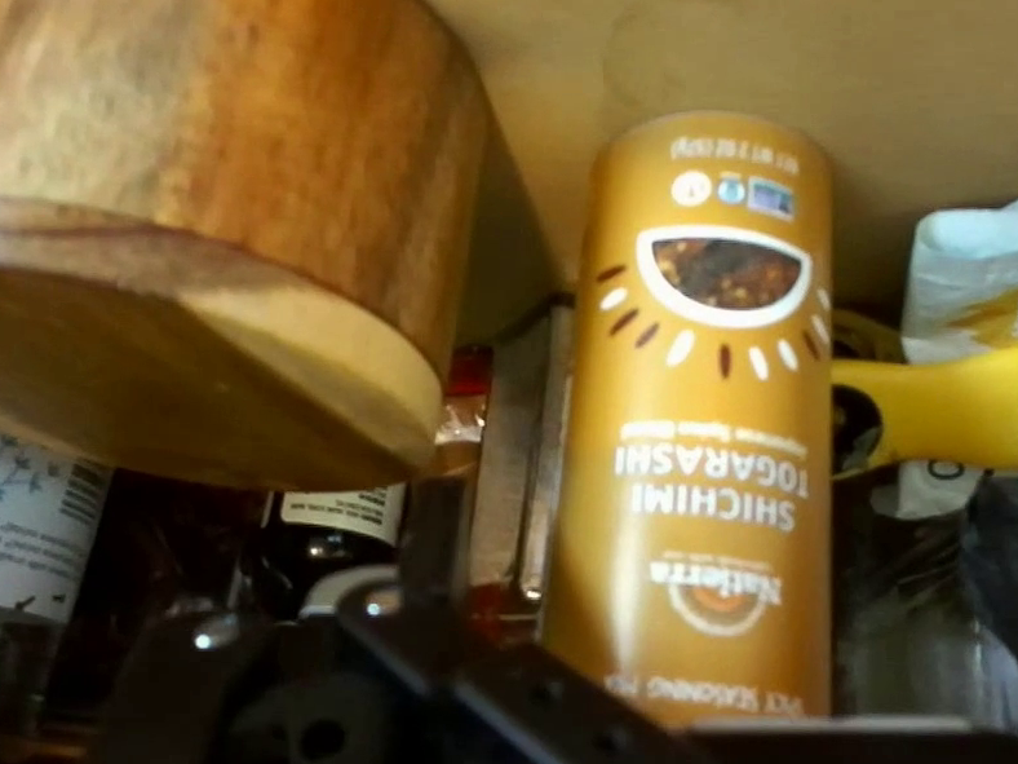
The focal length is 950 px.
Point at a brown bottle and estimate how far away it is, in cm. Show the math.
Pixel: (698, 420)
Edge pixels: (568, 418), (830, 421)
Apparent span = √((830 - 568)² + (421 - 418)²) = 262 px
Actual span ≈ 4.5 cm
Distance from the camera = focal length · actual span / apparent span = 950 · 4.5 / 262 = 16.3 cm
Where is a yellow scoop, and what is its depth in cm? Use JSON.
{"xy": [968, 407], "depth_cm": 21.0}
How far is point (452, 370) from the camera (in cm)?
27.6
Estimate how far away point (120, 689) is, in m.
0.098
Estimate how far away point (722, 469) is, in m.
0.148
